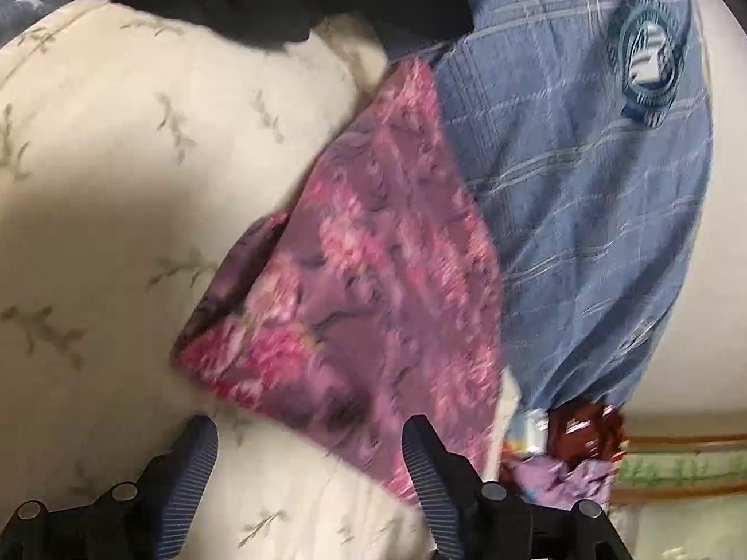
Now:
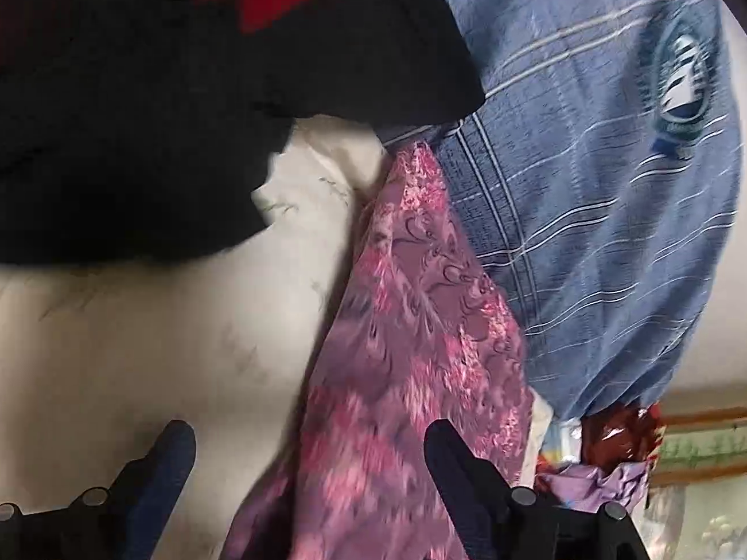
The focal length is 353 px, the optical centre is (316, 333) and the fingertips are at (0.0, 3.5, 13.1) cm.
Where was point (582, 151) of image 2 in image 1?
[557, 100]
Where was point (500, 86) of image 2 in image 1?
[487, 30]
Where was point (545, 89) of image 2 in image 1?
[526, 39]
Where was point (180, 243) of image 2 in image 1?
[234, 21]
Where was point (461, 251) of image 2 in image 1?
[447, 160]
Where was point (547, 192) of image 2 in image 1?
[525, 130]
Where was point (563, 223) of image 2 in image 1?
[540, 163]
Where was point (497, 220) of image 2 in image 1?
[480, 147]
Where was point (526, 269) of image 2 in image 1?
[506, 204]
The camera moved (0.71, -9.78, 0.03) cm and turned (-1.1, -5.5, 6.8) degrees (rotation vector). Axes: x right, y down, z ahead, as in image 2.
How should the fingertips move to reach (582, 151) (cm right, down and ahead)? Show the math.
In image 1: (557, 100)
Lens distortion: too large to triangulate
Depth by eye ≈ 17.1 cm
Right of the camera ≈ 18.9 cm
Down from the camera ≈ -12.9 cm
Offset = (right, down, depth) - fingertips = (18.9, -12.9, 17.1) - (0.0, 3.5, 13.1) = (18.9, -16.4, 4.0) cm
Would the fingertips close on that exact spot? no
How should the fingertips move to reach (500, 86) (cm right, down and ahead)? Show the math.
In image 1: (487, 30)
Lens distortion: too large to triangulate
Depth by eye ≈ 14.8 cm
Right of the camera ≈ 10.8 cm
Down from the camera ≈ -14.5 cm
Offset = (right, down, depth) - fingertips = (10.8, -14.5, 14.8) - (0.0, 3.5, 13.1) = (10.8, -18.0, 1.7) cm
Would the fingertips close on that exact spot? no
